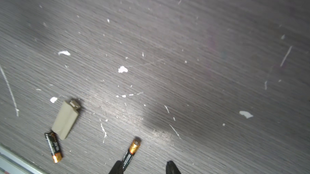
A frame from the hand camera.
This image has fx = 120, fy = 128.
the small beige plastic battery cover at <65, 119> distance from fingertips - 12.0 cm.
